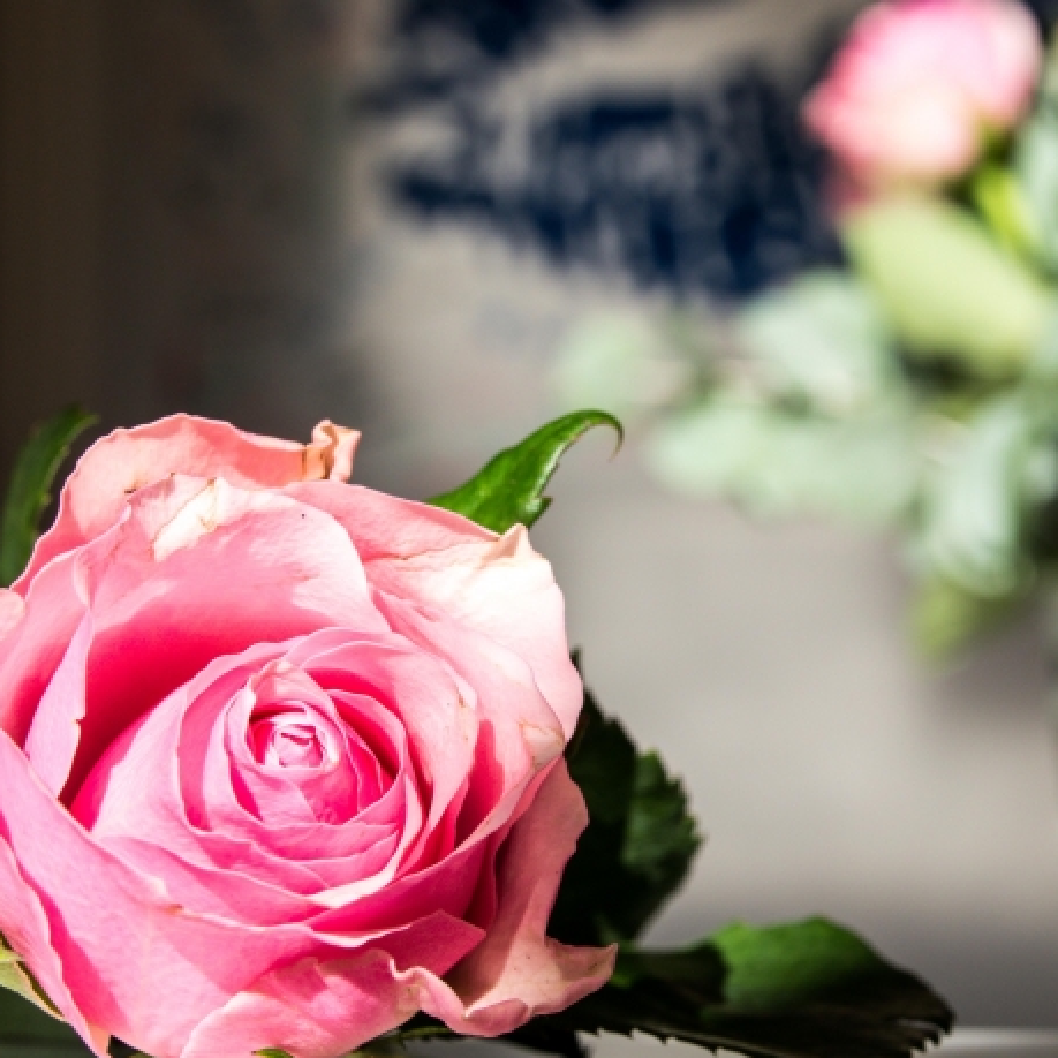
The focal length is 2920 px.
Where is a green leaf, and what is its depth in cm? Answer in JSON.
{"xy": [775, 1003], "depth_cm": 32.7}
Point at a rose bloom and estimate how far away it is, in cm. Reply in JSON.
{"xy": [266, 757], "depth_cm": 28.8}
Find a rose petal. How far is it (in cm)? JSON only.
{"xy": [123, 925], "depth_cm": 28.2}
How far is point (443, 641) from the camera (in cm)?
29.0
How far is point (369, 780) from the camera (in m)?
0.29
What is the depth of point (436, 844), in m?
0.29
